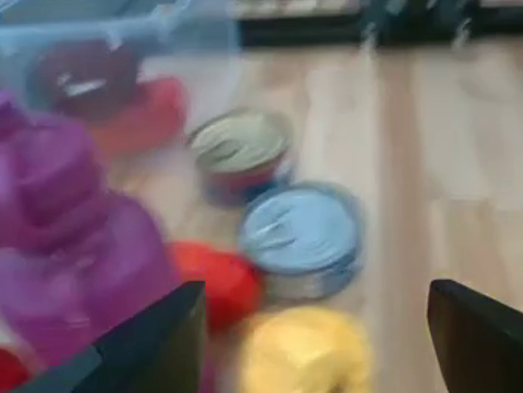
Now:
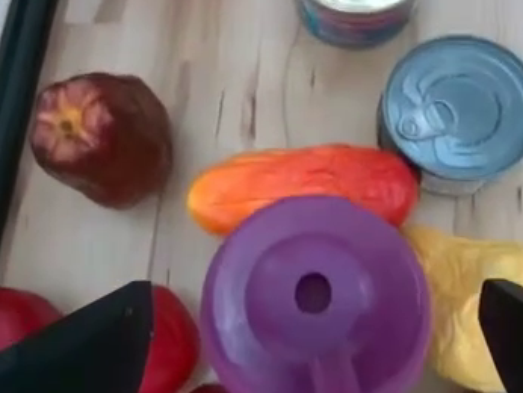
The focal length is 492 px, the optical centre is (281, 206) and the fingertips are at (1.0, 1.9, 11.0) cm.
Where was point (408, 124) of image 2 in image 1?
[259, 237]
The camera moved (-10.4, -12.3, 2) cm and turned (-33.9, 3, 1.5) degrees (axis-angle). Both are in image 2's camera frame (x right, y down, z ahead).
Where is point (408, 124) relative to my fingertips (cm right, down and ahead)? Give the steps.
Same point in image 1: (259, 237)
Lens distortion: small
Without the rotation = (259, 237) rotated by (33.9, -3, -1.5) degrees = (223, -81)
Parallax in y = -81 - 124 = -205 px
Pixels from centre = -81 - 206 = -287 px
Depth = (focal length * move down - pixels from centre * move ahead) / parallax = (492 * (-12.3) - (-287) * 2) / (-205) = (-6051.6 - (-574)) / (-205) = -5477.6 / (-205) = 26.7 cm
Right of the camera = (x - centre x) * depth / focal length = (408 - 281) * 26.7 / 492 = 6.9 cm
Down from the camera = (y - centre y) * depth / focal length = (124 - 206) * 26.7 / 492 = -4.5 cm
Offset = (right, down, depth) - fingertips = (6.9, -4.5, 26.7) - (1.0, 1.9, 11.0) = (5.9, -6.4, 15.7) cm
Between the fingers? no
